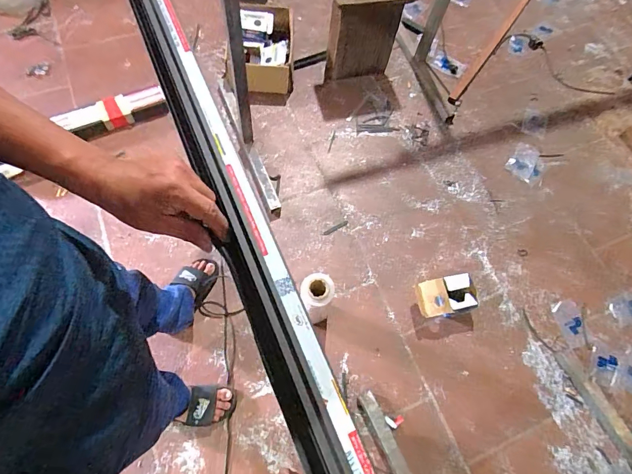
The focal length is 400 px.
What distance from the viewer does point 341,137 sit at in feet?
5.21

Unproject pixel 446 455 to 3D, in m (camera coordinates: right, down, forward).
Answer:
(0.380, 0.635, 1.153)

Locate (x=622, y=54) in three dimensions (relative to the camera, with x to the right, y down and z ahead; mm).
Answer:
(1507, -899, 1948)

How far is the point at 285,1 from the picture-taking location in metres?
1.89

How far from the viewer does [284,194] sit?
1.46 meters

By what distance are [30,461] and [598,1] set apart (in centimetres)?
283.7

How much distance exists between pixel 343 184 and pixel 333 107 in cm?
35.4

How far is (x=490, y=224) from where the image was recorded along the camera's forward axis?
1.50 m

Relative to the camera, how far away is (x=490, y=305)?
1.34 metres

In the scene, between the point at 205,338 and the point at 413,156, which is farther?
the point at 413,156

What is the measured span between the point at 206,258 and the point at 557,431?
3.966ft

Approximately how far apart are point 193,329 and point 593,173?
165.9 centimetres

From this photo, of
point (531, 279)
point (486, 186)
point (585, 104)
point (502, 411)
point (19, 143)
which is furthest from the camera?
point (585, 104)

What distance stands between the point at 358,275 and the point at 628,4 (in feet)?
7.13

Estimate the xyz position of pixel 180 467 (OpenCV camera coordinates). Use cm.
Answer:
(-37.8, 64.5, 111.0)

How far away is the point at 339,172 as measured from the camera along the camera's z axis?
152.9cm

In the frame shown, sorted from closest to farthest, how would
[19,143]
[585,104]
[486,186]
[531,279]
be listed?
[19,143] → [531,279] → [486,186] → [585,104]

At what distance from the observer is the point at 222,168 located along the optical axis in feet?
1.48

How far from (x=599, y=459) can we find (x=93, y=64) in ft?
7.76

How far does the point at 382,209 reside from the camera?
147.5 cm

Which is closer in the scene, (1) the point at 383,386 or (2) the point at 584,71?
(1) the point at 383,386

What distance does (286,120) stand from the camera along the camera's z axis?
5.217 ft
